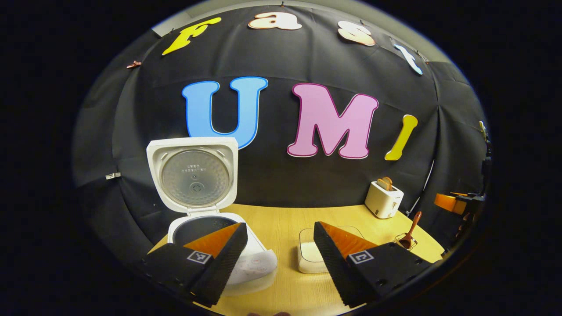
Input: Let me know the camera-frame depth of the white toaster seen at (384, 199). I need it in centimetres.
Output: 52.1
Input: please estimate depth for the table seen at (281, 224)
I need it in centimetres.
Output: 57.4
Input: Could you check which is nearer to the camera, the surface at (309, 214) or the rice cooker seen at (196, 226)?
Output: rice cooker seen at (196, 226)
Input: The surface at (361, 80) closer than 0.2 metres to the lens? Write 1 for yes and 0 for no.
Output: 0
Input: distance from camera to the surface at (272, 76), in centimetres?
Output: 40.3
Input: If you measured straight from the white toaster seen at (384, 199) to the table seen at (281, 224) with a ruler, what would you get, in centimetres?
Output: 51.2
